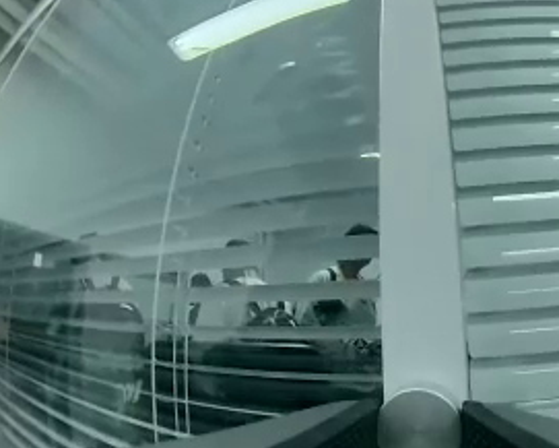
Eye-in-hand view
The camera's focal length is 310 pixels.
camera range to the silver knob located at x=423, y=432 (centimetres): 8
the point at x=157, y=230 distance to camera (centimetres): 25
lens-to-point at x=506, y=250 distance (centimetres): 11
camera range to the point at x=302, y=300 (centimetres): 17
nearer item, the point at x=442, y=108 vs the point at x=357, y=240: point at x=442, y=108
